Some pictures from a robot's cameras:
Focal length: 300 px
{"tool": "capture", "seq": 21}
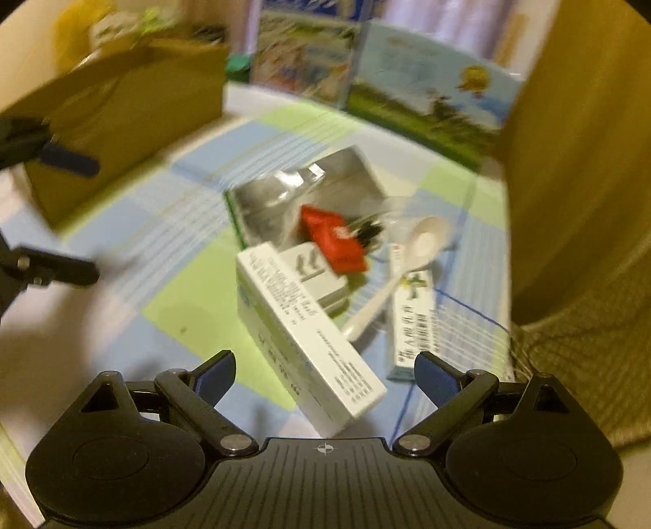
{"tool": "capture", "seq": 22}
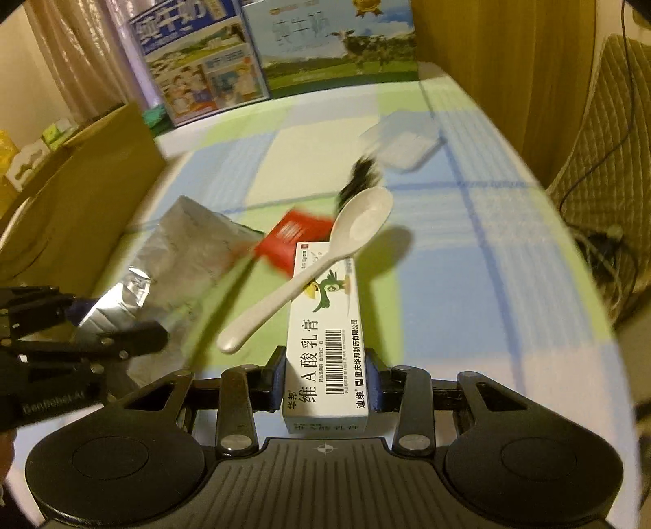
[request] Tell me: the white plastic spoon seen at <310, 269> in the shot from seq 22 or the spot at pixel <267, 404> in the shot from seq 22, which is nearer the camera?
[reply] the spot at pixel <267, 404> in the shot from seq 22
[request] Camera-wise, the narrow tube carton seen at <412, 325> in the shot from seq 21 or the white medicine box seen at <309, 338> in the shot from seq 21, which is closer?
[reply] the white medicine box
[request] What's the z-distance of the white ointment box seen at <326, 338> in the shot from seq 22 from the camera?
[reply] 13.4 centimetres
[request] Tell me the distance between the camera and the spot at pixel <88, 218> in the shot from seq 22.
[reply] 27.9 centimetres
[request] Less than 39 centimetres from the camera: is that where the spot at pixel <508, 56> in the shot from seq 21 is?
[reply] nope
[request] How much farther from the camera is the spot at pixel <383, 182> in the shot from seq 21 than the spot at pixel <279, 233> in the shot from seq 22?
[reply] 15.2 centimetres
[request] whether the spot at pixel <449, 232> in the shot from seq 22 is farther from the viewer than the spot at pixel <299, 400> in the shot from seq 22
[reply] yep
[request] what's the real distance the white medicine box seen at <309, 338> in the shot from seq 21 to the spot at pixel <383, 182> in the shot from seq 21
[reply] 30.2 centimetres
